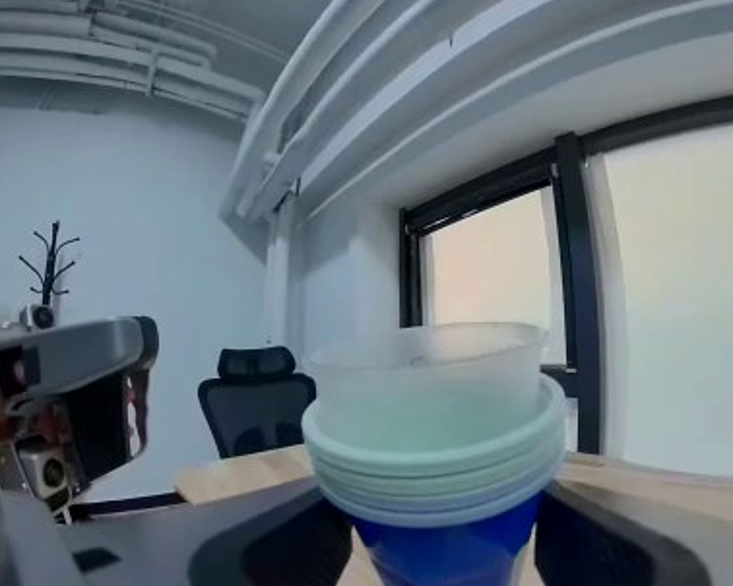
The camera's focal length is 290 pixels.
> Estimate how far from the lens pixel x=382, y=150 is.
140.7 centimetres
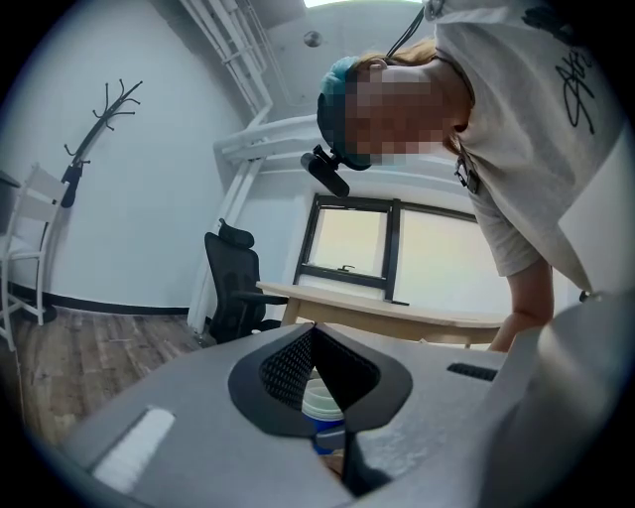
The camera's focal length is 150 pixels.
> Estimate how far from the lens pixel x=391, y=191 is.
136.9 centimetres
